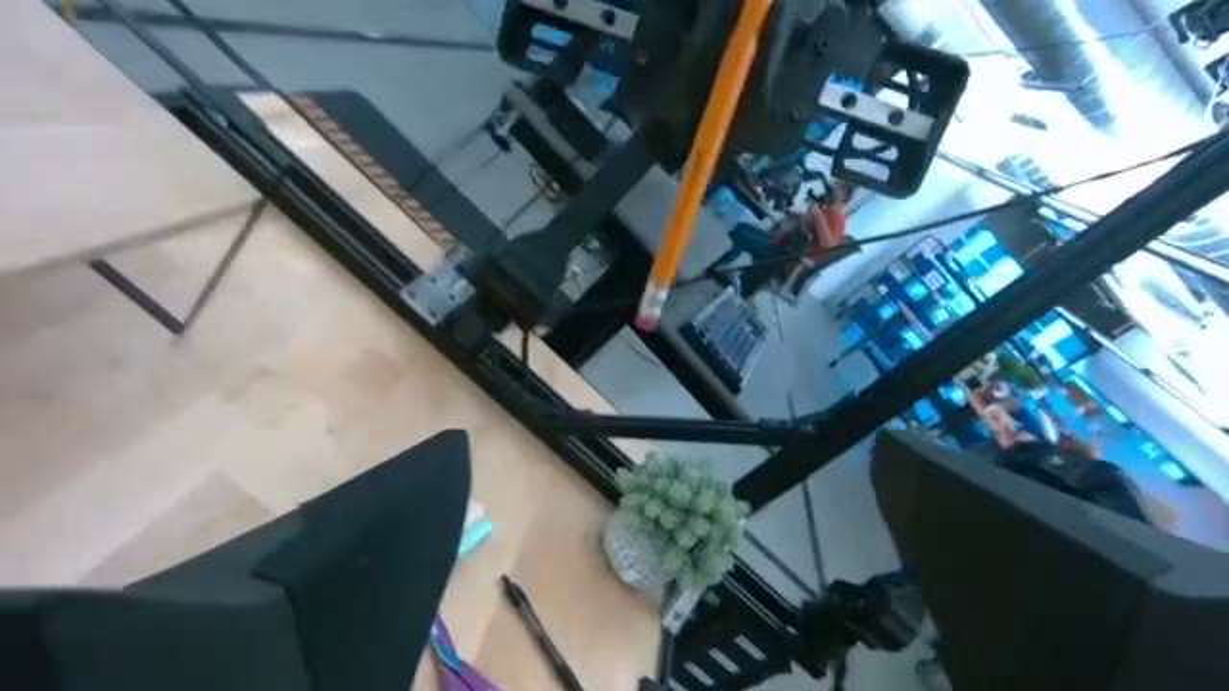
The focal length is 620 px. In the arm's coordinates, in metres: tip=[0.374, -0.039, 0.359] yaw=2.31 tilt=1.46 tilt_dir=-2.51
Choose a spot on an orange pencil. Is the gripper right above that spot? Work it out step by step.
Orange pencil: at (744, 39)
Going straight down, the gripper lands: below the image
Offset right in the image ≈ -0.024 m
Offset up in the image ≈ 0.113 m
Image right, in the arm's axes = (cos(yaw), sin(yaw)) = (cos(2.31), sin(2.31)) = (-0.674, 0.739)
Image up, in the arm's axes = (-sin(yaw), cos(yaw)) = (-0.739, -0.674)
Move = offset right × image right + offset up × image up = -0.024 × (-0.674, 0.739) + 0.113 × (-0.739, -0.674) = (-0.067, -0.094) m
New position = tip + move = (0.374, -0.039) + (-0.067, -0.094) = (0.307, -0.133) m
Length of the move = √((-0.067)² + (-0.094)²) = 0.115 m
Lined up (within 0.02 m)? 0.115 ≥ 0.02, so no
